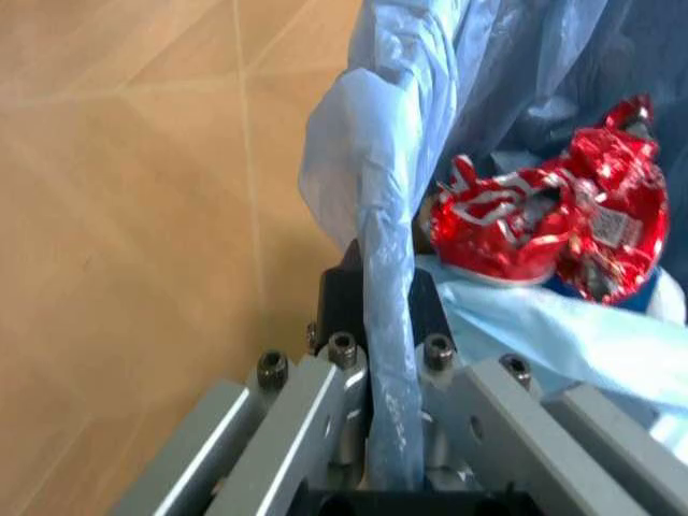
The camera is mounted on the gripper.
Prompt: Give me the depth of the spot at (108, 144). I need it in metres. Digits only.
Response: 0.562

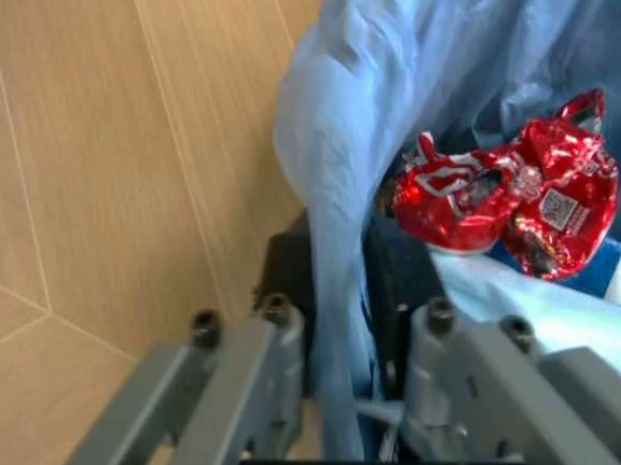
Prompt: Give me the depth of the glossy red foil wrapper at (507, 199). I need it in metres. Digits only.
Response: 0.156

